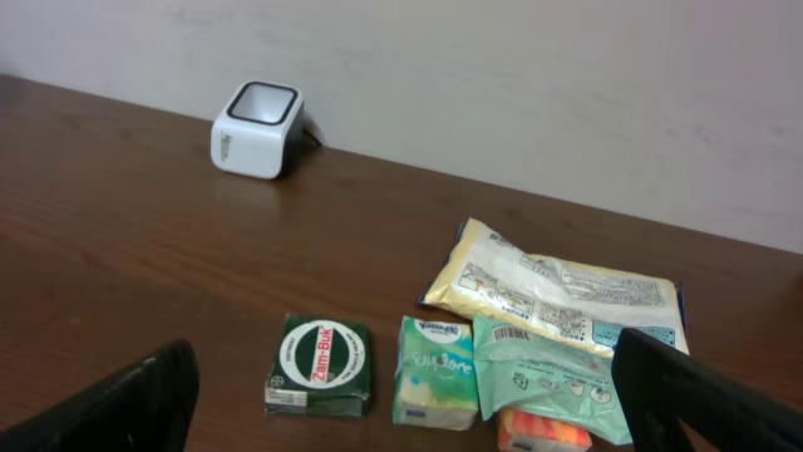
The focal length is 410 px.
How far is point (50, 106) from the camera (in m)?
0.58
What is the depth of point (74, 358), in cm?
26.0
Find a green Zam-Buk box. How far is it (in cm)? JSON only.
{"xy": [319, 378], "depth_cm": 24.8}
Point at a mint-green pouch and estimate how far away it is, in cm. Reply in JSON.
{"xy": [540, 376], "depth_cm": 24.3}
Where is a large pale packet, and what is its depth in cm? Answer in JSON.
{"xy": [570, 300], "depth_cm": 34.6}
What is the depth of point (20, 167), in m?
0.44
